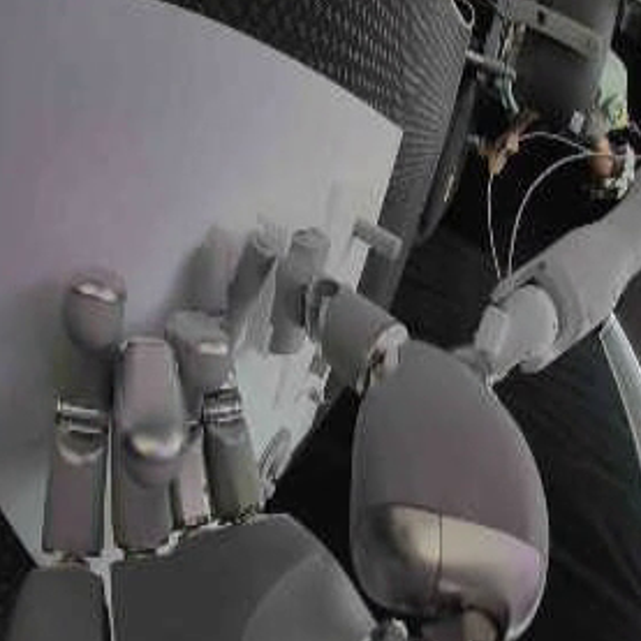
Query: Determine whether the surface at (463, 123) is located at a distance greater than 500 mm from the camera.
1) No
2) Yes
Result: 2
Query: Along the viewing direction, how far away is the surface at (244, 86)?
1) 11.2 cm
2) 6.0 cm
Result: 1
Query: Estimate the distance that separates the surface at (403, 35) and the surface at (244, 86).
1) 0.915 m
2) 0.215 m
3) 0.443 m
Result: 2
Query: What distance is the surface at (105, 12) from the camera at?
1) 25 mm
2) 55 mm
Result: 2
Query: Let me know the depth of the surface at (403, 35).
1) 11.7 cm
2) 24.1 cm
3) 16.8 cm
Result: 2
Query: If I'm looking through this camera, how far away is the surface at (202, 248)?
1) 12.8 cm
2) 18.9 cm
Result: 1
